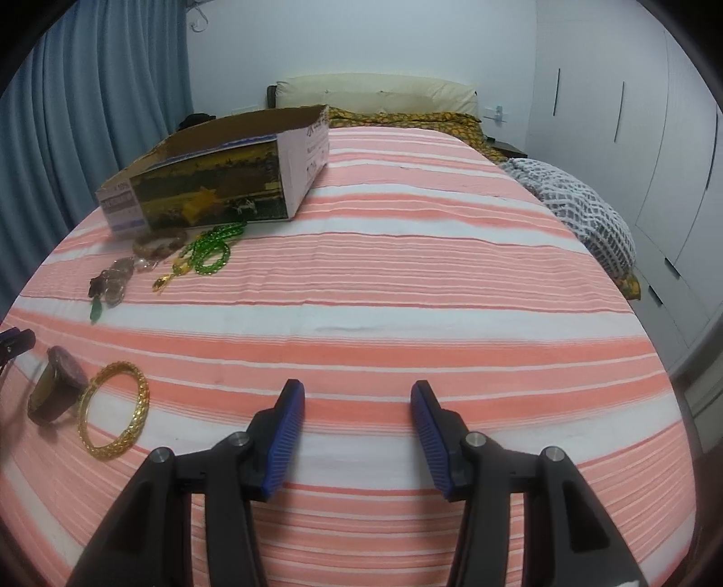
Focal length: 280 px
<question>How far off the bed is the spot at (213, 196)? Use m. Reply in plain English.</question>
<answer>Its height is 0.03 m.</answer>
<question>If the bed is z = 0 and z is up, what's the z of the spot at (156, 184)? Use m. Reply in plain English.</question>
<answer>Its height is 0.06 m.</answer>
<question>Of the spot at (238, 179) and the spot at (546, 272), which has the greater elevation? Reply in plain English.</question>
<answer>It's the spot at (238, 179).</answer>
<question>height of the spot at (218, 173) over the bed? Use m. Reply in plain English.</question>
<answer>Its height is 0.06 m.</answer>
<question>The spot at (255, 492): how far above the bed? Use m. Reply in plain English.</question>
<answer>Its height is 0.04 m.</answer>
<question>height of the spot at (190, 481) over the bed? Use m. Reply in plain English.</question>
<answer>Its height is 0.04 m.</answer>
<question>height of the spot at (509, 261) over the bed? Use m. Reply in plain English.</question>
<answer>It's 0.00 m up.</answer>
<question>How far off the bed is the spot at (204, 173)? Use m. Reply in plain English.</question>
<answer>It's 0.06 m up.</answer>
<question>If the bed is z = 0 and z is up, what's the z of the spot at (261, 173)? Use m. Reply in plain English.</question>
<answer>It's 0.05 m up.</answer>
